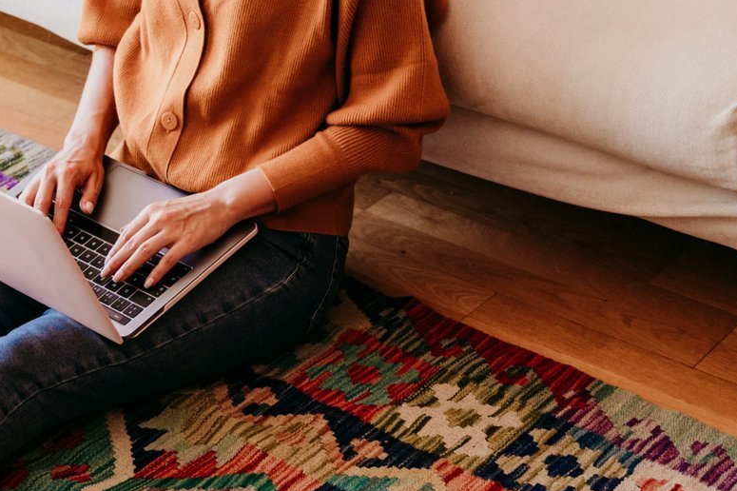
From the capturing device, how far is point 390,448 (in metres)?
1.70

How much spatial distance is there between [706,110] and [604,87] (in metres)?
0.12

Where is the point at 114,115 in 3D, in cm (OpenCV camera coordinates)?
(-32, -16, 187)

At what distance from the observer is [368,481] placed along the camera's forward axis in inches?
65.0

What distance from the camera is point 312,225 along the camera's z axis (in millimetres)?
1706

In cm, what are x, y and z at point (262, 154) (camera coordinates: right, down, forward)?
(-12, -10, 169)

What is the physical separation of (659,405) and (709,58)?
408 mm

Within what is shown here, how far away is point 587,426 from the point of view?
1.74 metres

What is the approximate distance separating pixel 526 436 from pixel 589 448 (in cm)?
7

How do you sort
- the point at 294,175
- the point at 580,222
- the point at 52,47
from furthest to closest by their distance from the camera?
1. the point at 52,47
2. the point at 580,222
3. the point at 294,175

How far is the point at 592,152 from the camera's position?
5.95 ft

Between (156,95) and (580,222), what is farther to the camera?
(580,222)

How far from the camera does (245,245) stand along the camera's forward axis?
5.57 ft

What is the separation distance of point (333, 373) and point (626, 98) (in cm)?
47

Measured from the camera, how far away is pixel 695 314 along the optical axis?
6.38ft

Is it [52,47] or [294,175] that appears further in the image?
[52,47]

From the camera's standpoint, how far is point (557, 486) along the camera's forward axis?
1.65 metres

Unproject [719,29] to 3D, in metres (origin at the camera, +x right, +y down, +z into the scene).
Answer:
(0.38, -0.23, 1.65)

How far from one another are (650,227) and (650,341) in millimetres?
279

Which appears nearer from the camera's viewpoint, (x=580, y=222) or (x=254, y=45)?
(x=254, y=45)

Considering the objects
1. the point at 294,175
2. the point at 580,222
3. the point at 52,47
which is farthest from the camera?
the point at 52,47

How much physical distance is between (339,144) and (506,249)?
475 mm

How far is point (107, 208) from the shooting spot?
1.76 m
